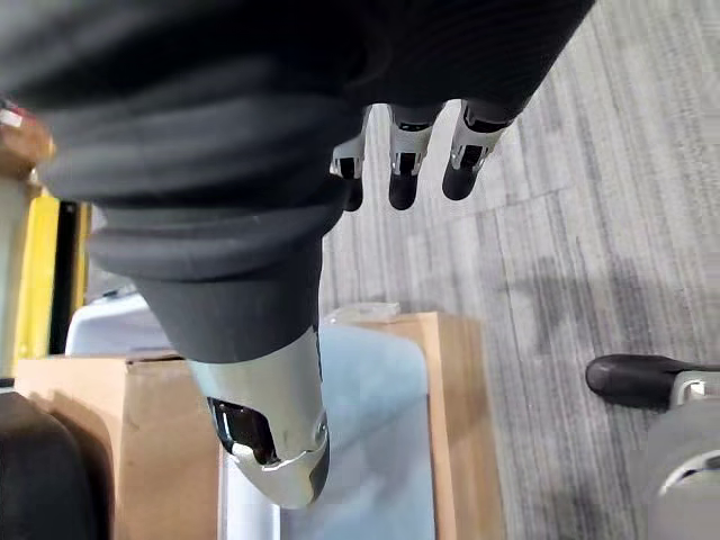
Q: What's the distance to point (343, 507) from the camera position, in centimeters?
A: About 27.5 cm from the camera.
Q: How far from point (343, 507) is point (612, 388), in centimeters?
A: Roughly 41.6 cm in a straight line.
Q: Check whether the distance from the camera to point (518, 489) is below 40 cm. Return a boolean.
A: False
